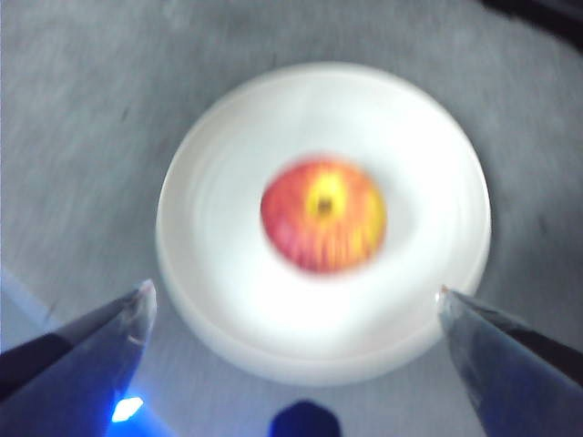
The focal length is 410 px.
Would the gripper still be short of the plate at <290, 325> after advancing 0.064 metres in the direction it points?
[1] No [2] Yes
2
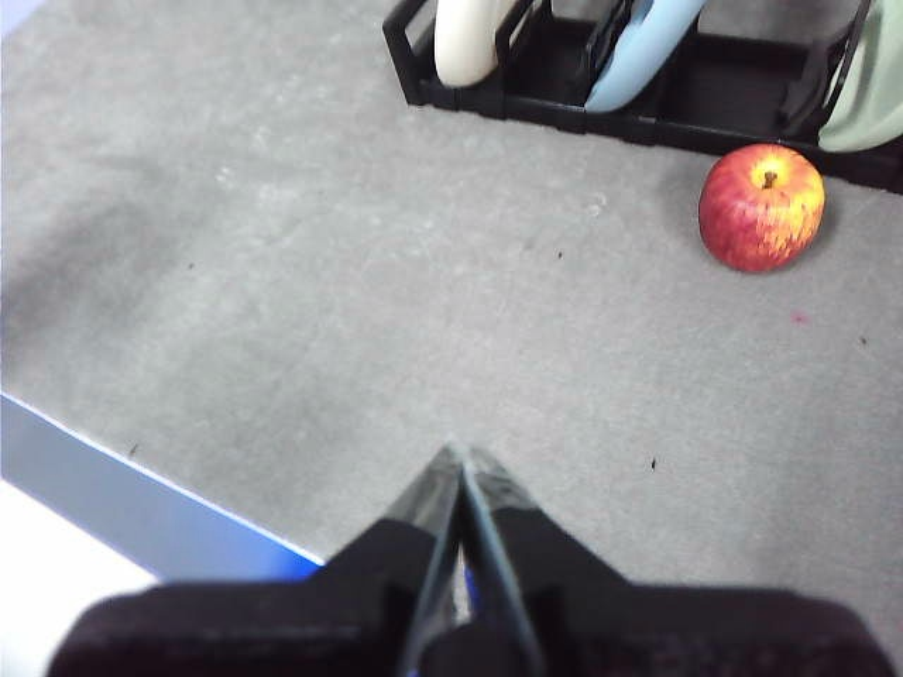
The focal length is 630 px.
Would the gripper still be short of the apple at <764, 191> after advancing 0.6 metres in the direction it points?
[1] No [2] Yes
1
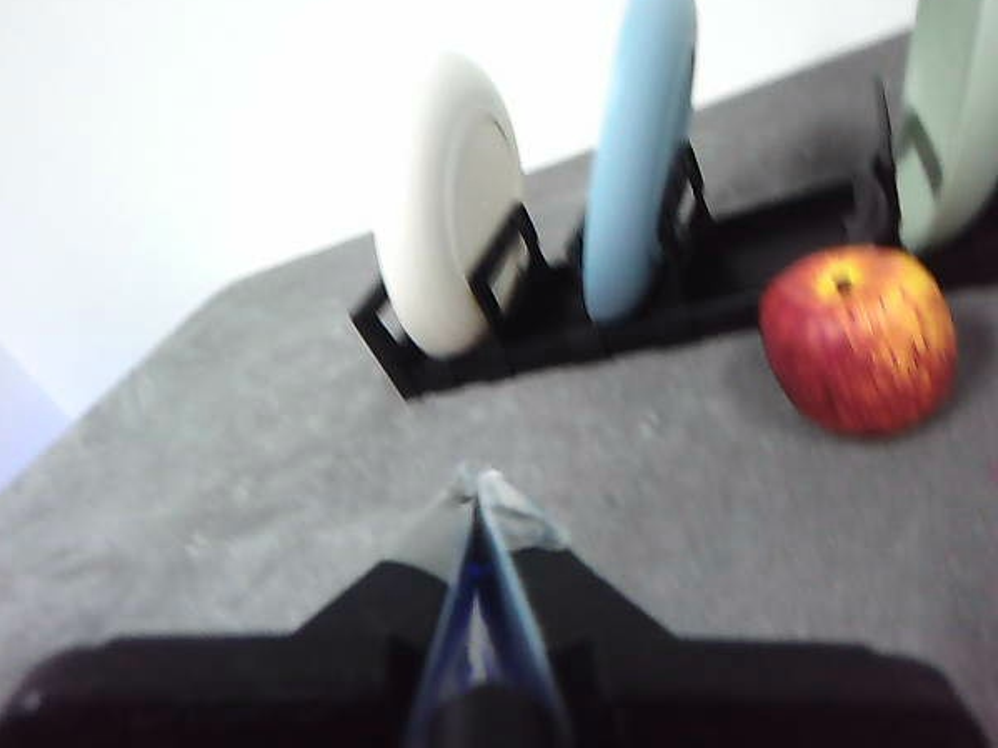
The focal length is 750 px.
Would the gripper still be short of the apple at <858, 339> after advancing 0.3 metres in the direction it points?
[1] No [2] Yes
1
